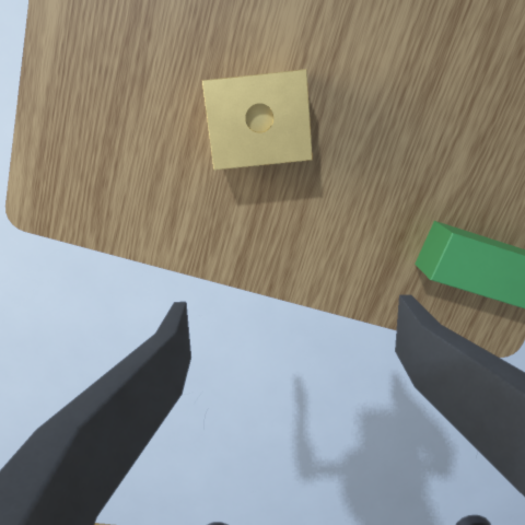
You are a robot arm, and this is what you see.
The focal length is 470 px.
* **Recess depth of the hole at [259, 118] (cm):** 1.0 centimeters
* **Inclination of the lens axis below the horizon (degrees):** 71°
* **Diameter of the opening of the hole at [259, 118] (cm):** 1.7 centimeters
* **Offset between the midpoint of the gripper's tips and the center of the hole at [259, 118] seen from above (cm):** 6.4 centimeters
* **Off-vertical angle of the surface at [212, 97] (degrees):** 90°
